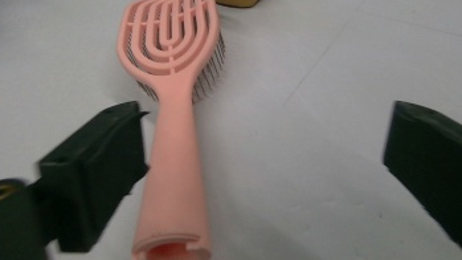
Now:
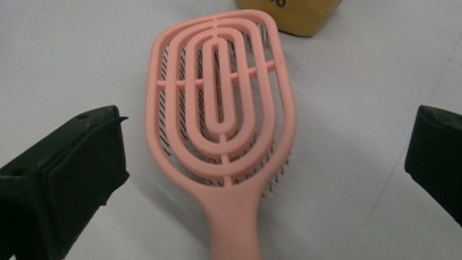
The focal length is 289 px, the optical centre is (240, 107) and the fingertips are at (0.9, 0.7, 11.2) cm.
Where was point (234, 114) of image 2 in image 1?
[179, 34]
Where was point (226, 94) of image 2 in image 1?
[174, 24]
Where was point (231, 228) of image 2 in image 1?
[173, 96]
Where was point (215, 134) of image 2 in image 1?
[165, 46]
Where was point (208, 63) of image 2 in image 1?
[164, 12]
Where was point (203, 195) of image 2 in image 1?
[155, 81]
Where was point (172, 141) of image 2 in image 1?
[136, 54]
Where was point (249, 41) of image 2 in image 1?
out of view
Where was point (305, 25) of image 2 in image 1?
out of view
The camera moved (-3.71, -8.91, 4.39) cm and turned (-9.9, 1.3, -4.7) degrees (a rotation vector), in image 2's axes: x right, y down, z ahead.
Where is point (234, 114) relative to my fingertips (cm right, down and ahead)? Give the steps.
Same point in image 1: (179, 34)
Lens distortion: small
Corrected for the turn = (179, 34) rotated by (9.9, -1.3, 4.7) degrees = (177, -28)
Parallax in y = -28 - 114 = -142 px
Pixels from centre = -28 - 107 = -135 px
Depth = (focal length × move down - pixels from centre × move ahead) / parallax = (289 × (-8.91) - (-135) × 4.39) / (-142) = (-2574.99 - (-592.65)) / (-142) = -1982.34 / (-142) = 14.0 cm
Right of the camera = (x - centre x) × depth / focal length = (234 - 240) × 14.0 / 289 = -0.3 cm
Down from the camera = (y - centre y) × depth / focal length = (114 - 107) × 14.0 / 289 = 0.3 cm
Offset = (right, down, depth) - fingertips = (-0.3, 0.3, 14.0) - (0.9, 0.7, 11.2) = (-1.2, -0.4, 2.8) cm
Is that point where the fingertips would close? no
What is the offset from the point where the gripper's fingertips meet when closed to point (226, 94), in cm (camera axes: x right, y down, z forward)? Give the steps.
Same point in image 1: (174, 24)
Lens distortion: small
Corrected for the turn = (174, 24) rotated by (9.9, -1.3, 4.7) degrees = (172, -40)
Parallax in y = -40 - 94 = -134 px
Pixels from centre = -40 - 107 = -147 px
Depth = (focal length × move down - pixels from centre × move ahead) / parallax = (289 × (-8.91) - (-147) × 4.39) / (-134) = (-2574.99 - (-645.33)) / (-134) = -1929.66 / (-134) = 14.4 cm
Right of the camera = (x - centre x) × depth / focal length = (226 - 240) × 14.4 / 289 = -0.7 cm
Down from the camera = (y - centre y) × depth / focal length = (94 - 107) × 14.4 / 289 = -0.6 cm
Offset = (right, down, depth) - fingertips = (-0.7, -0.6, 14.4) - (0.9, 0.7, 11.2) = (-1.6, -1.3, 3.2) cm
Is that point where the fingertips would close? no
